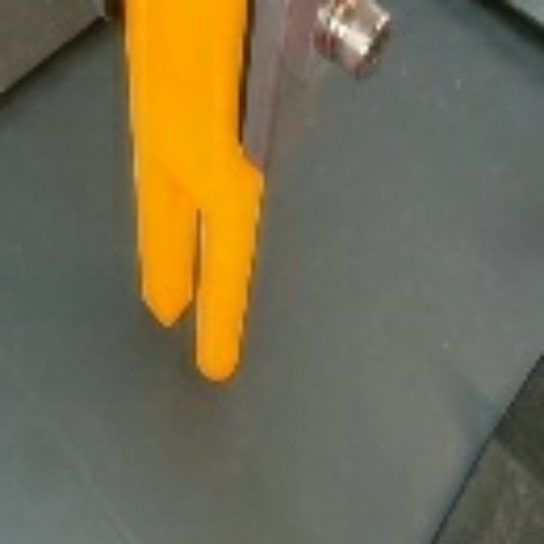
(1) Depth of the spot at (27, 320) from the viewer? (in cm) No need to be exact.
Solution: 23 cm
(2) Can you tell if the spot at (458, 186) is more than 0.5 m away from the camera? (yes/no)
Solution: No
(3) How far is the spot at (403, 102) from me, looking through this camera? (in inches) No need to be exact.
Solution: 12 in
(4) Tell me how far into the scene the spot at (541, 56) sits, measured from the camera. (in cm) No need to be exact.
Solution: 32 cm
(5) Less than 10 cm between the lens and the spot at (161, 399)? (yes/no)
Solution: No
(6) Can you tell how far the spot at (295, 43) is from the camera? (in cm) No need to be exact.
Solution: 11 cm
